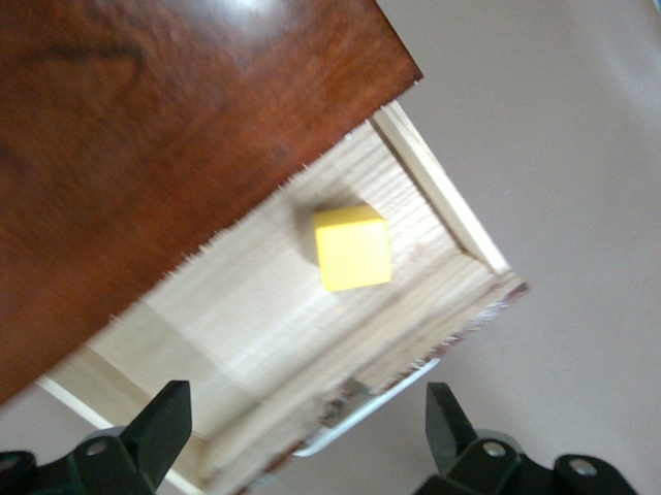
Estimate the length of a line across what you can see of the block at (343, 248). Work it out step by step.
True span ≈ 5.2 cm
Edge pixels: (316, 253), (389, 241)
Apparent span = √((389 - 316)² + (253 - 241)²) = 74 px
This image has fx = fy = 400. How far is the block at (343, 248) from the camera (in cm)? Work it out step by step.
Distance = focal length × true span / apparent span = 400 × 5.2 / 74 = 28.1 cm
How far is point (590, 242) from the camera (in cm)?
47.4
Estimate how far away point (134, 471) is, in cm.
8.9
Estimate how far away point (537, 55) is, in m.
0.419
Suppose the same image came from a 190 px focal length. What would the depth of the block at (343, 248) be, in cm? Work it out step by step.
Distance = focal length × true span / apparent span = 190 × 5.2 / 74 = 13.4 cm
